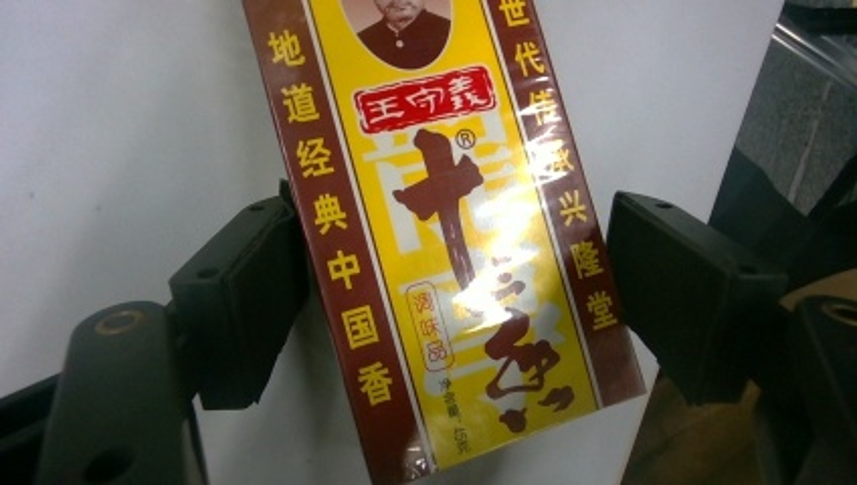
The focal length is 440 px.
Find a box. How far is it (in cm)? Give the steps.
Pixel: (459, 251)
Edge pixels: (309, 245), (580, 171)
Size in pixels = √((580 − 309)² + (245 − 171)²) = 281 px
Real size ≈ 5.7 cm
Depth = focal length × real size / size in pixels = 440 × 5.7 / 281 = 8.9 cm
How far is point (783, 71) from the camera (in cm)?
94.4
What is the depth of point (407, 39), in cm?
8.7
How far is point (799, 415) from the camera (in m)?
0.057
